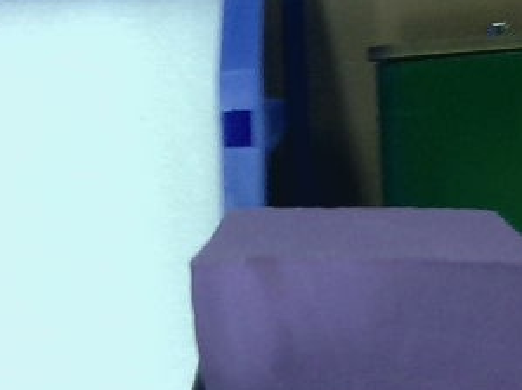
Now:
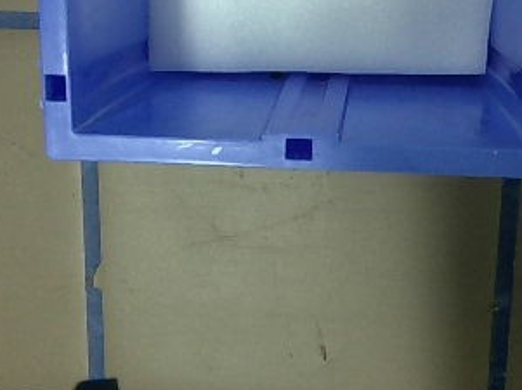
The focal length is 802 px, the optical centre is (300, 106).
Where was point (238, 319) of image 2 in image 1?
out of view
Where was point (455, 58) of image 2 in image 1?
out of view
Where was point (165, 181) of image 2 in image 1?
out of view
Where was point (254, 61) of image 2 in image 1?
out of view
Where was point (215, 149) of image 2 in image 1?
out of view
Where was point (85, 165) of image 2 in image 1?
out of view
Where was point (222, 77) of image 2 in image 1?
out of view
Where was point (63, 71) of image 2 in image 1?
out of view
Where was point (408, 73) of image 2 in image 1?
out of view
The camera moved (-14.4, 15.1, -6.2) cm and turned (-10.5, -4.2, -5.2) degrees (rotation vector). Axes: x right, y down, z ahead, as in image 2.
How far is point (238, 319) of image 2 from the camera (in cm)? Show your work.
In image 1: out of view, so can't triangulate
Estimated depth ≈ 44.4 cm
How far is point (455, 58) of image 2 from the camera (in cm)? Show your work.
In image 1: out of view, so can't triangulate
Estimated depth ≈ 37.4 cm
